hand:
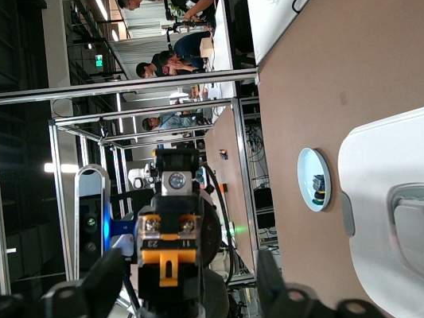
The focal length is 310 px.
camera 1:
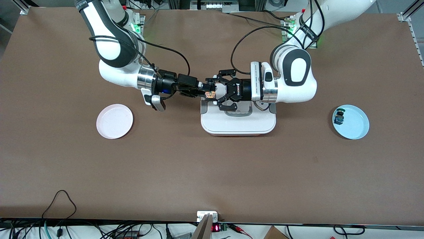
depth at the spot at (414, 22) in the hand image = 47.6 cm.
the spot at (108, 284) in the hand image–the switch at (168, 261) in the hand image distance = 3.4 cm.
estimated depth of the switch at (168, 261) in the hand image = 16.4 cm.
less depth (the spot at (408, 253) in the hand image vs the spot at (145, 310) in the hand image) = The spot at (145, 310) in the hand image.
